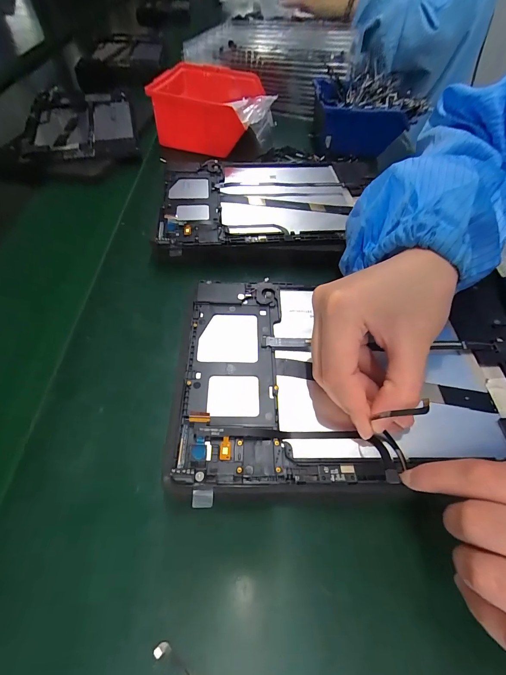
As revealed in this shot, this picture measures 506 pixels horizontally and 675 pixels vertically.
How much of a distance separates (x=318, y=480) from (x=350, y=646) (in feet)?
0.245

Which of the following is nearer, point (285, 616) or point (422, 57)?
point (285, 616)

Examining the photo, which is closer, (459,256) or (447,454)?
(459,256)

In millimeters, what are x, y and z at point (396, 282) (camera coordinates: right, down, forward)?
(78, -30, 167)

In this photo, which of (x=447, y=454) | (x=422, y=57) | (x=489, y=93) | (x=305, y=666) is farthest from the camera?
(x=422, y=57)

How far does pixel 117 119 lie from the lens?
1.488 ft

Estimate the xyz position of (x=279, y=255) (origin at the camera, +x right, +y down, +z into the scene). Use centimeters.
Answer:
(2.5, -7.8, 29.0)

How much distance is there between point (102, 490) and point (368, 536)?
0.157 meters

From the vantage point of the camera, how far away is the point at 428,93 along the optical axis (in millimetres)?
677

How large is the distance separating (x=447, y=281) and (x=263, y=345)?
0.389ft

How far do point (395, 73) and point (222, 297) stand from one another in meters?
0.662

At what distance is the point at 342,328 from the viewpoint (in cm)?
16.2

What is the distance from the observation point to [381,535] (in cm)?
17.3

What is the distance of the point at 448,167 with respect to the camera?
0.211 m

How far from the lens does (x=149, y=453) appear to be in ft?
0.644

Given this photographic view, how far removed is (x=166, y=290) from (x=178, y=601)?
0.221 m

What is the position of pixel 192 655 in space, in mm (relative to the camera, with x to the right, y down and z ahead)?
(-29, 151, 145)

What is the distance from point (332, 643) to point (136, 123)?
60.9 centimetres

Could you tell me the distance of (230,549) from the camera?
0.167 metres

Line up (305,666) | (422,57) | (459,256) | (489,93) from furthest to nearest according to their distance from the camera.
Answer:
(422,57) > (489,93) > (459,256) > (305,666)

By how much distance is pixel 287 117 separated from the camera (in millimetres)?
495

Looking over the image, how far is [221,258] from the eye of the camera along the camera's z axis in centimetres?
29.0

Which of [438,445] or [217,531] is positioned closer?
[217,531]
